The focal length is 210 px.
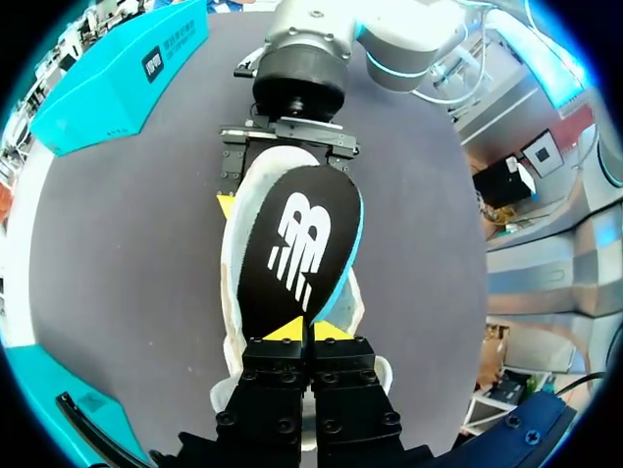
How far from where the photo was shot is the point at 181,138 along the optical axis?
226 mm

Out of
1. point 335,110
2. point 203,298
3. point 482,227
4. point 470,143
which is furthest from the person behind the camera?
point 470,143

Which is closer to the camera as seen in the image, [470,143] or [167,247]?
[167,247]

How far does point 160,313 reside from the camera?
0.176 metres

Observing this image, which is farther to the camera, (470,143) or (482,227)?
(470,143)

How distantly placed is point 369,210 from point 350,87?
10.11 inches

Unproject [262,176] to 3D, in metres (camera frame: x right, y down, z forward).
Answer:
(-0.033, -0.040, 0.135)

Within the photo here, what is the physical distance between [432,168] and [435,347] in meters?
0.304

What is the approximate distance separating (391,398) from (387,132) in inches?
16.54

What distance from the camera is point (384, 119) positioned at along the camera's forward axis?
1.043 ft

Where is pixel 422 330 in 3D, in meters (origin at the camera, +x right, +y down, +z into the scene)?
(0.159, 0.137, 0.244)

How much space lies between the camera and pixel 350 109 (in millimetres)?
304

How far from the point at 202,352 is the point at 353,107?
0.420 meters

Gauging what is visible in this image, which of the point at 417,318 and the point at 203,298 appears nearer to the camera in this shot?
the point at 203,298

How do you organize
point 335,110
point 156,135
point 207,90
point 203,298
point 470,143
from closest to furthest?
point 335,110 → point 203,298 → point 156,135 → point 207,90 → point 470,143

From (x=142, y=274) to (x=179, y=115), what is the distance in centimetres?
23.7

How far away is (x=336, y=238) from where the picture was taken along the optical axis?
0.106 m

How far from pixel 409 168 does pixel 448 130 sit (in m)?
0.236

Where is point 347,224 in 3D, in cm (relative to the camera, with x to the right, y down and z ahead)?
(1.9, -0.5, 10.7)

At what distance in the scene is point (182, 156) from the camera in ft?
0.729

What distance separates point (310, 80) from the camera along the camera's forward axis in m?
0.101

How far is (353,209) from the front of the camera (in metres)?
0.108

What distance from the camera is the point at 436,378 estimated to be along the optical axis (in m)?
0.231
